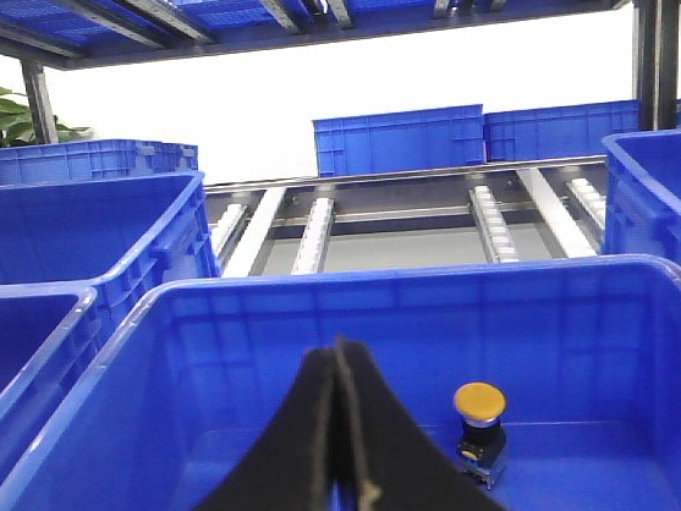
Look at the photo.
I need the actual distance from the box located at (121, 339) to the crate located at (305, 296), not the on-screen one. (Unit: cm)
15.0 cm
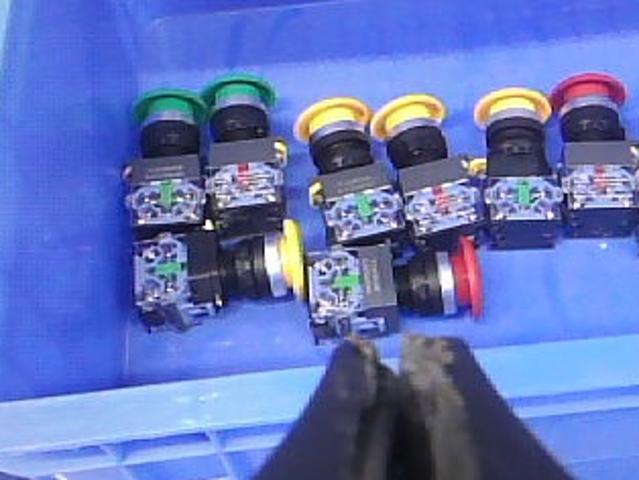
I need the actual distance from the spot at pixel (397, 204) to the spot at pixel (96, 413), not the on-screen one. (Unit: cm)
21.3 cm
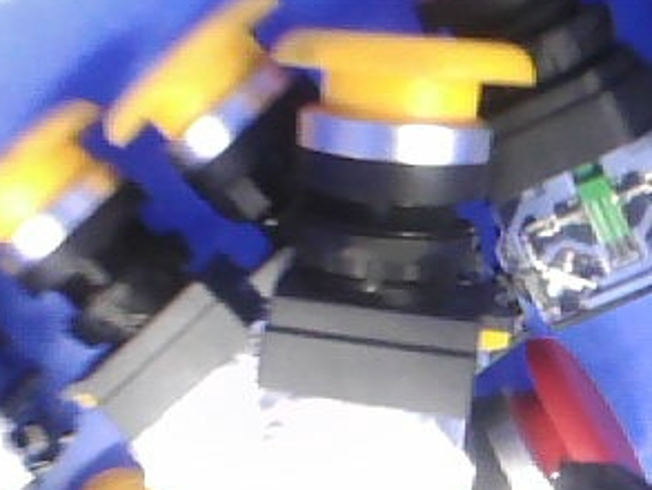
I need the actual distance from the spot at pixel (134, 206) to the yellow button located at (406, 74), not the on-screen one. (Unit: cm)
6.2 cm
